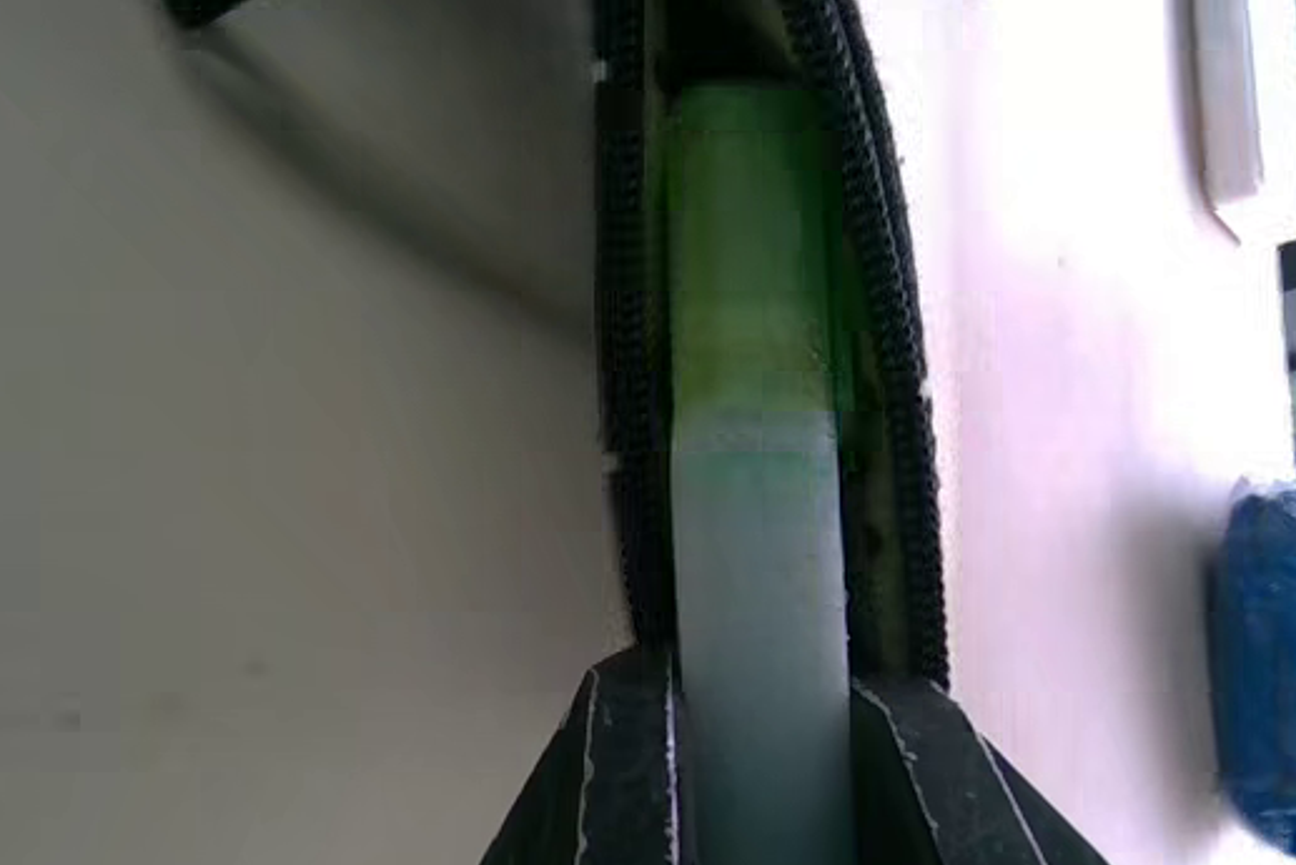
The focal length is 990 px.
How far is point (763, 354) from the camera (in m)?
0.091
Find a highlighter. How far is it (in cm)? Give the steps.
Location: (758, 597)
Opposite edges: (677, 629), (844, 620)
Apparent span = √((844 - 677)² + (629 - 620)²) = 167 px
Actual span ≈ 1.4 cm
Depth = focal length × actual span / apparent span = 990 × 1.4 / 167 = 8.3 cm
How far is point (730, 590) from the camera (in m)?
0.085
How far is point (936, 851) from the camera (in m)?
0.064
